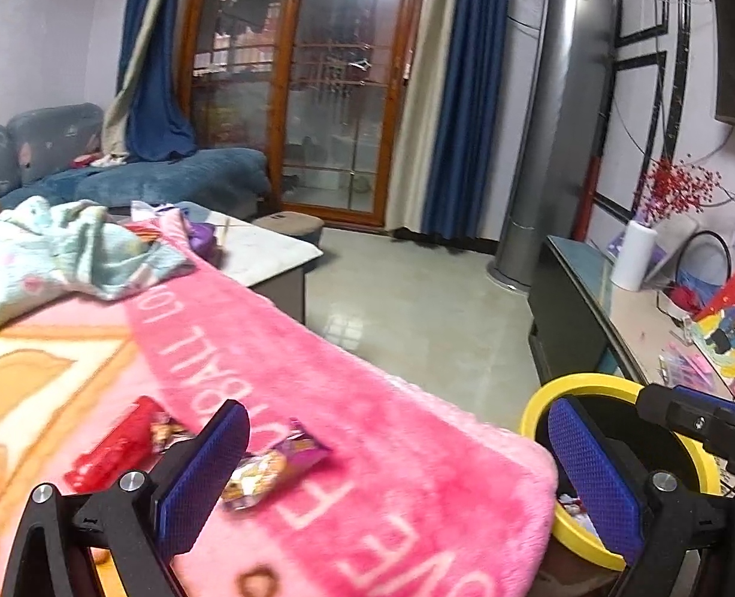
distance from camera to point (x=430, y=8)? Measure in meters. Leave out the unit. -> 1.501
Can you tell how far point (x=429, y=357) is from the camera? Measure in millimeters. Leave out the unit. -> 1273
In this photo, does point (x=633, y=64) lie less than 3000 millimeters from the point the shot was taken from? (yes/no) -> yes
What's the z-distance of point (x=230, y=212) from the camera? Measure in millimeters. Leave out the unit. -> 1909
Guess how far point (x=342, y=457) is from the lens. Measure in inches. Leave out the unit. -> 9.5
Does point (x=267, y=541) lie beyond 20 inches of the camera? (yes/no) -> no
